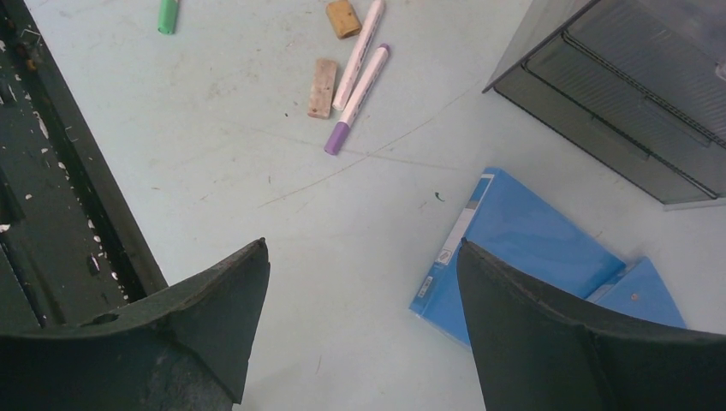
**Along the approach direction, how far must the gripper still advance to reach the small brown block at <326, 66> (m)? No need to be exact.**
0.23 m.

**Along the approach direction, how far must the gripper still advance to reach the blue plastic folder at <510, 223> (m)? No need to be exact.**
0.13 m.

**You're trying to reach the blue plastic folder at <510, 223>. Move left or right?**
Right.

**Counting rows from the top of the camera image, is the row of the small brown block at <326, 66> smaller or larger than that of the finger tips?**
Smaller.

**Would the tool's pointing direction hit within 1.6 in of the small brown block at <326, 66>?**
Nope.

